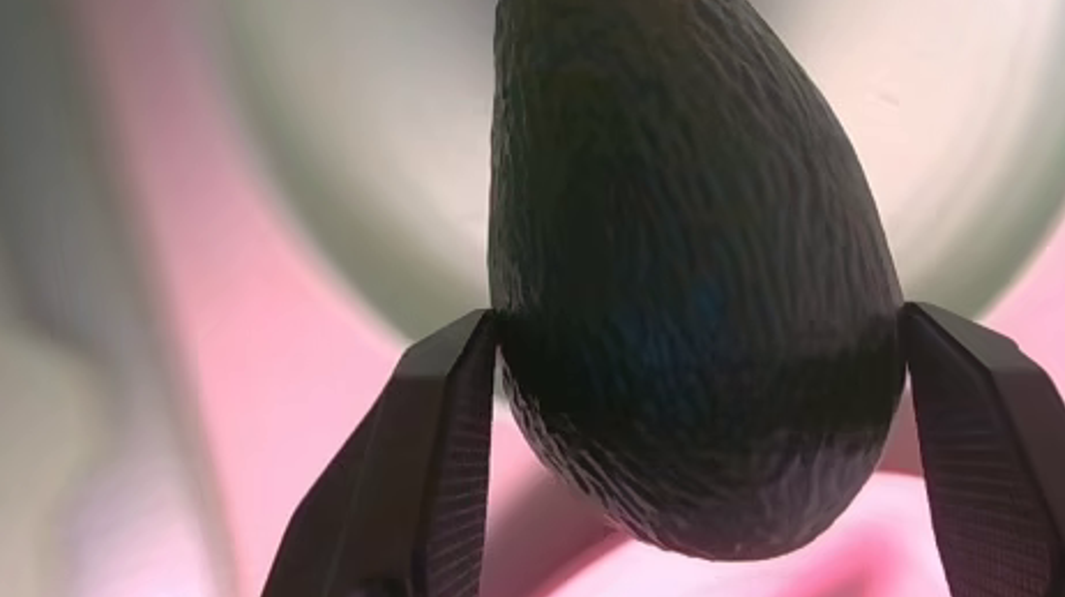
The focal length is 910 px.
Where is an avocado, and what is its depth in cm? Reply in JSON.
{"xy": [695, 277], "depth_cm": 11.1}
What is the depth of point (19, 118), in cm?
15.4
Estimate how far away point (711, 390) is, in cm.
11.4
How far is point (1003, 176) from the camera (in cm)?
20.2
